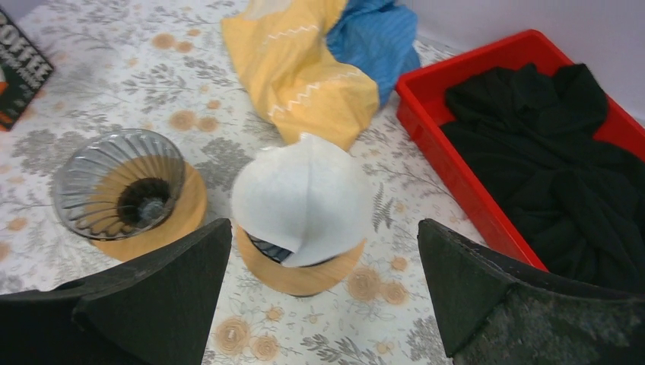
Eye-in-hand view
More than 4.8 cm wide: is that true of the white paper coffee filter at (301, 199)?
Yes.
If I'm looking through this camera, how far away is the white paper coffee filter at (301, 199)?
About 24 cm from the camera.
